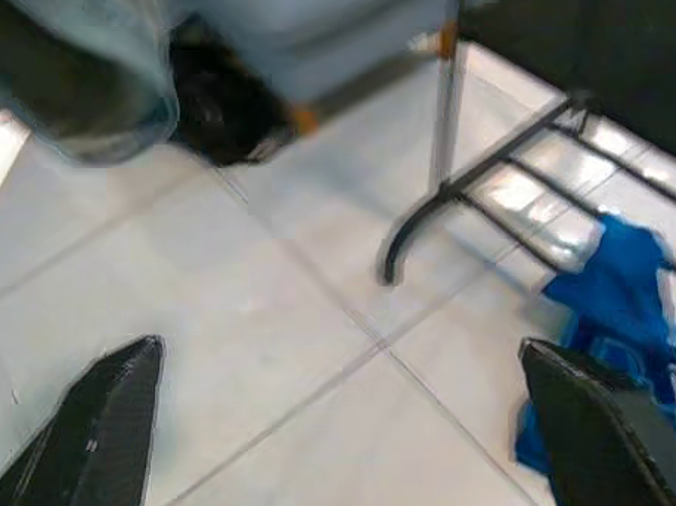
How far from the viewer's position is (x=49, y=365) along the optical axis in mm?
911

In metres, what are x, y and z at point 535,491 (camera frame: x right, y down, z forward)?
(0.258, 0.315, 0.787)

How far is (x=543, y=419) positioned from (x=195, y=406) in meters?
0.83

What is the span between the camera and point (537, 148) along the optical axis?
3.549 feet

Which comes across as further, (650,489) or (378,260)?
(378,260)

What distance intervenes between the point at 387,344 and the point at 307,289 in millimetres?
157

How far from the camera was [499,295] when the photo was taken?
0.94m

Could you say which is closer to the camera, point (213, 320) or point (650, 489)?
point (650, 489)

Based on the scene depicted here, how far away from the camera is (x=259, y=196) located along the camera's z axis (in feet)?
3.50

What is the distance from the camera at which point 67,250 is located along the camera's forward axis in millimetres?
1023

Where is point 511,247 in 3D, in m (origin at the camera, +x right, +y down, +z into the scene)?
(0.280, -0.009, 0.988)

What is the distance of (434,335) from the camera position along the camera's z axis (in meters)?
0.91

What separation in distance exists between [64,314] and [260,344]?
1.110 ft

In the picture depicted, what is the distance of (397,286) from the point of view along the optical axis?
961mm

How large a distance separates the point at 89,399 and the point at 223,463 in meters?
0.81

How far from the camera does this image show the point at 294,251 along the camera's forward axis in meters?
1.00

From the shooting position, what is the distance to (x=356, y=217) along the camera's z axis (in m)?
1.03

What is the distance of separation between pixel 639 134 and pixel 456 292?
43.8 centimetres

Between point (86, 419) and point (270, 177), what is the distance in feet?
3.37

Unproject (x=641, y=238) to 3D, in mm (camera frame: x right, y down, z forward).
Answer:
(405, -19, 826)
